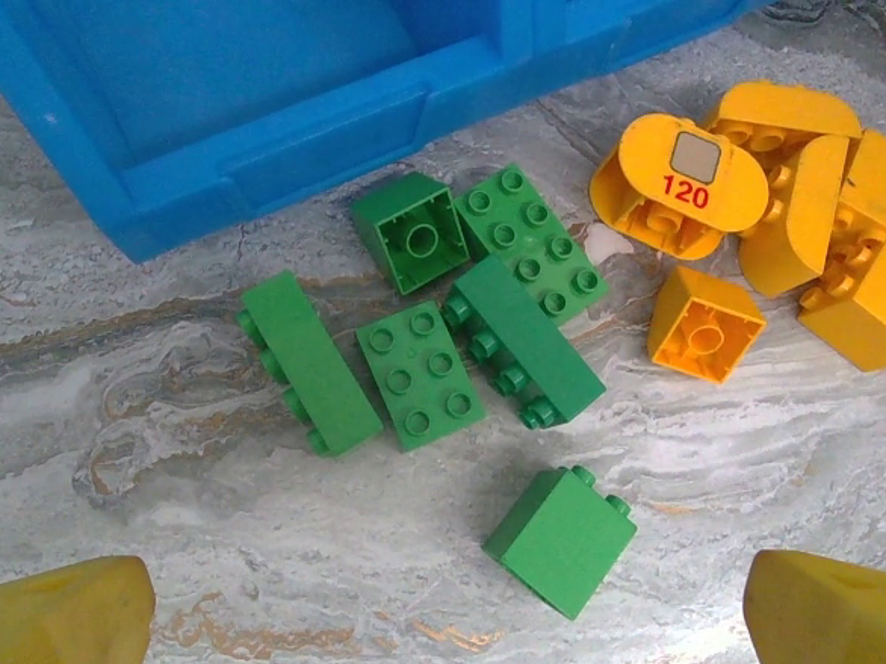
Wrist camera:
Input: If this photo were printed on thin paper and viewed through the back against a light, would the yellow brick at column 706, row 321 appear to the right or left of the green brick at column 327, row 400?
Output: left
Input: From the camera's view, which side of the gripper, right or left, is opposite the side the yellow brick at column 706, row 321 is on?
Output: left
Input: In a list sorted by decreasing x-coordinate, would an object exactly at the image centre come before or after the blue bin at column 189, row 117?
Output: before
